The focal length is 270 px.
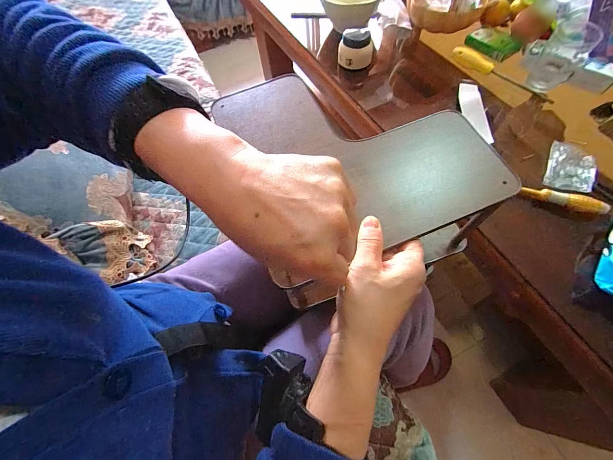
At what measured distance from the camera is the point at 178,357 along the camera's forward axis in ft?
0.922

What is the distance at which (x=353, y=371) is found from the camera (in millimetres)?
203

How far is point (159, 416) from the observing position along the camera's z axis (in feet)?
0.710

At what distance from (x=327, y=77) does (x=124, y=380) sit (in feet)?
2.467

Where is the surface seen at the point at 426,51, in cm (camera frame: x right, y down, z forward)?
(34.7, -51.6, 79.4)

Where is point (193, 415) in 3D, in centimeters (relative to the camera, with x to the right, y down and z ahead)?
(-11.1, 18.1, 26.7)

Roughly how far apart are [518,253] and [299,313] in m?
0.437

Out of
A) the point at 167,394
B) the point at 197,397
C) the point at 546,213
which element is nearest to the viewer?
the point at 167,394

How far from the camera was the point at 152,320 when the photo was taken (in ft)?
1.013

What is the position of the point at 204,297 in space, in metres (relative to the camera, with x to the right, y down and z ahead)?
(-0.141, 0.094, 0.377)

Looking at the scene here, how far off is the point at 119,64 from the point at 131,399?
23.8 centimetres

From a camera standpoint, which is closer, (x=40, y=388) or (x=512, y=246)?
(x=40, y=388)

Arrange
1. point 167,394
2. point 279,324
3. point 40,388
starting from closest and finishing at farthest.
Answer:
point 40,388 < point 167,394 < point 279,324

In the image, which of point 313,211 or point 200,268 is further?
point 200,268

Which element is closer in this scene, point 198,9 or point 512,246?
point 512,246

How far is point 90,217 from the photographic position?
0.553 m

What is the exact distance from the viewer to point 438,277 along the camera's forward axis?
0.727m

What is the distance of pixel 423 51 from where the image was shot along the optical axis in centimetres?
80.5

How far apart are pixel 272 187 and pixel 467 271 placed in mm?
696

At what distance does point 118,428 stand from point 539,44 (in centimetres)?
96.6

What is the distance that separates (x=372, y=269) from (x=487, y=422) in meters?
0.835

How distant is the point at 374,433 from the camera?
0.425 metres

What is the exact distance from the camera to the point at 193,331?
306 millimetres
